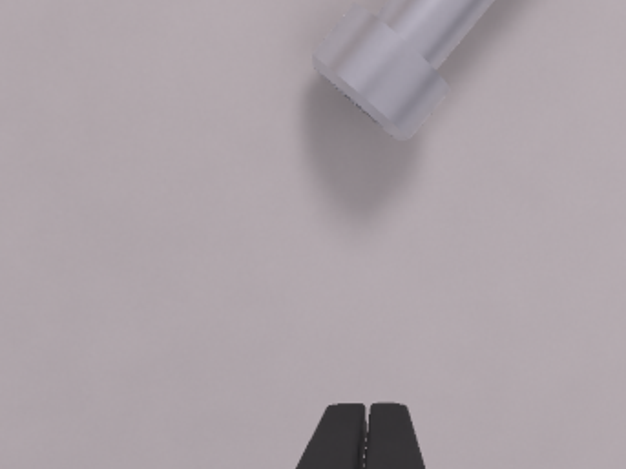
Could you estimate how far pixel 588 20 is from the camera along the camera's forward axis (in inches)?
5.56

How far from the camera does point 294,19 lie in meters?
0.13

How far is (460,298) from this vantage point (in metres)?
0.15

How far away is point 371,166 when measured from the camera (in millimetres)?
141

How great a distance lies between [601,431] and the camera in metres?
0.17

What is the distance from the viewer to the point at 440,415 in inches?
6.38

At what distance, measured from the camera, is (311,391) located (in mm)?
153

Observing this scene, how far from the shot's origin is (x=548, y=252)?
0.509 ft
